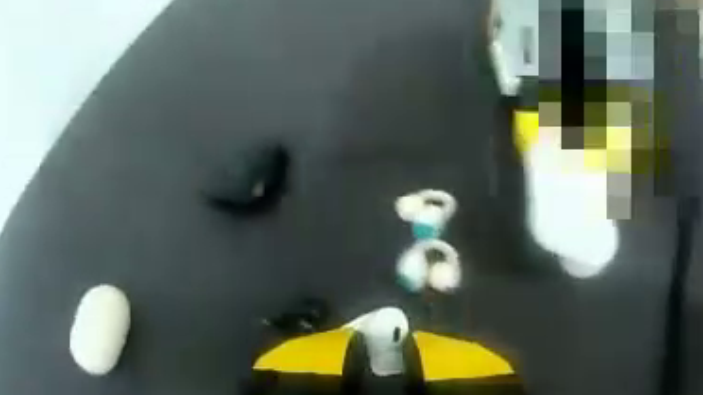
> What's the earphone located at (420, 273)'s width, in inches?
about 1.2 in
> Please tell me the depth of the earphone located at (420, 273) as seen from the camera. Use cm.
about 17.6 cm
